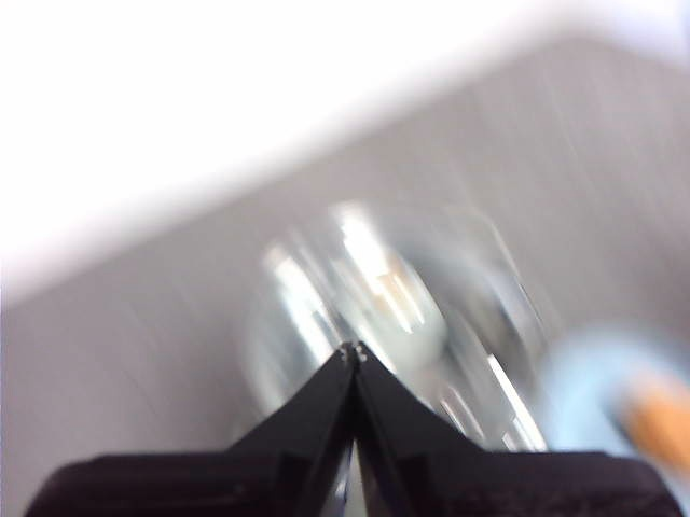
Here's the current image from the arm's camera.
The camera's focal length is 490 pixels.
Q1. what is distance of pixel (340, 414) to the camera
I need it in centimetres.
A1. 9.8 cm.

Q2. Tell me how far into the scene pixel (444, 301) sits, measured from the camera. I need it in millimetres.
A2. 482 mm.

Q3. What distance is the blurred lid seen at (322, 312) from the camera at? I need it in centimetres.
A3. 45.6 cm.

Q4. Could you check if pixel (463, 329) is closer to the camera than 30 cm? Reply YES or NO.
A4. NO.

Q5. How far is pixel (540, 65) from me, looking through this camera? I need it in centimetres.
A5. 88.0 cm.

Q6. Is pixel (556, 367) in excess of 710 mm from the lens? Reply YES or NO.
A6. NO.

